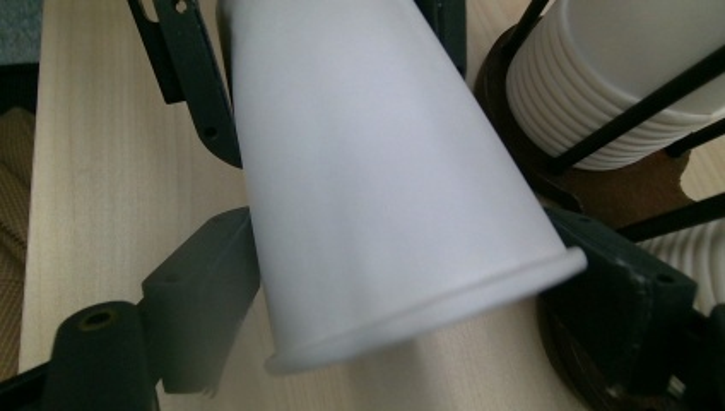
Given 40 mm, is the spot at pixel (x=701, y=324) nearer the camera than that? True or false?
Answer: False
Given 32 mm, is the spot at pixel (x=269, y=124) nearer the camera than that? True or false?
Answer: False
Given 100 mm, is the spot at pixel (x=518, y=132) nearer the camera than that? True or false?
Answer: False
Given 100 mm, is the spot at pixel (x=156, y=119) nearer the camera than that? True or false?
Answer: False
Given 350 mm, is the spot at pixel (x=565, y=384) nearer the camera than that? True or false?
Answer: True
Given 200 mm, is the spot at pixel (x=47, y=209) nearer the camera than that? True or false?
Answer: True
